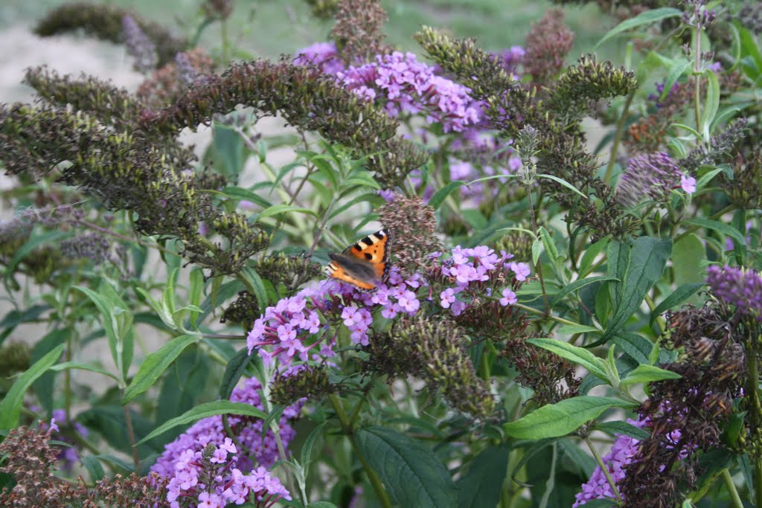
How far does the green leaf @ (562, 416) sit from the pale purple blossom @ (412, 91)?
31.8cm
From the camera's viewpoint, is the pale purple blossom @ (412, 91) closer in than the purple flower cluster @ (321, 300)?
no
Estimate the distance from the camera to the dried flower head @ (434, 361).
62.8cm
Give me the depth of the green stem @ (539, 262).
71.9cm
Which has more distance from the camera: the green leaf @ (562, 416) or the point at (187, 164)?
the point at (187, 164)
